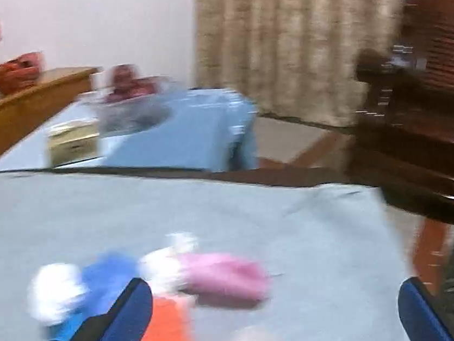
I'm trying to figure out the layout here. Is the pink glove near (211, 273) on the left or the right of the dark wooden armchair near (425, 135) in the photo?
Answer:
left
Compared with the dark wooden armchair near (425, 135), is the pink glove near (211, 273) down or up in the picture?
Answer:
down
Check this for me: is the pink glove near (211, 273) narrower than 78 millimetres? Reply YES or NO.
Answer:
YES.
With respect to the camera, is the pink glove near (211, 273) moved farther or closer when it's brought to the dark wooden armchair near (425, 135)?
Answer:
farther
